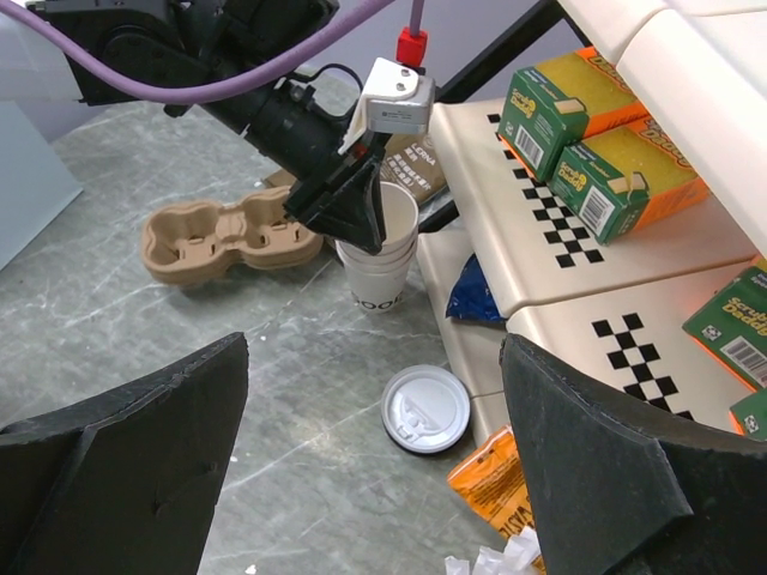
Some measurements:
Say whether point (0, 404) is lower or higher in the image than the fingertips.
lower

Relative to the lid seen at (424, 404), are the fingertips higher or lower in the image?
higher

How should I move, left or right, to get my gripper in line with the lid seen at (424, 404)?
right

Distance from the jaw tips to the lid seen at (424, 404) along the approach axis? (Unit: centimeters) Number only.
14

